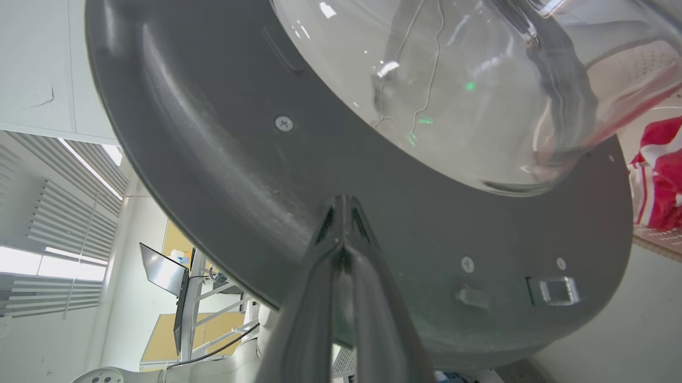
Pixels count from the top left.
Is the spot at (57, 14) or the spot at (626, 338) the nearer one?
(A) the spot at (626, 338) (B) the spot at (57, 14)
=> (A) the spot at (626, 338)
Is the spot at (593, 336) or the spot at (60, 16) the nearer one?
(A) the spot at (593, 336) (B) the spot at (60, 16)
=> (A) the spot at (593, 336)
Is the spot at (610, 343) or the spot at (55, 43) the nearer one?
(A) the spot at (610, 343) (B) the spot at (55, 43)
=> (A) the spot at (610, 343)
Please give distance of the spot at (593, 336) from the spot at (55, 43).
(A) 261.4 centimetres (B) 147.1 centimetres (C) 82.8 centimetres
=> (B) 147.1 centimetres
Any idea how far the spot at (60, 16) is from the spot at (610, 343)?
(A) 32.9 centimetres (B) 314.3 centimetres (C) 148.1 centimetres (D) 69.8 centimetres
=> (C) 148.1 centimetres
Now find how far the spot at (626, 338) is from the spot at (57, 14).
(A) 556.4 centimetres (B) 288.9 centimetres (C) 77.9 centimetres (D) 150.0 centimetres
=> (D) 150.0 centimetres
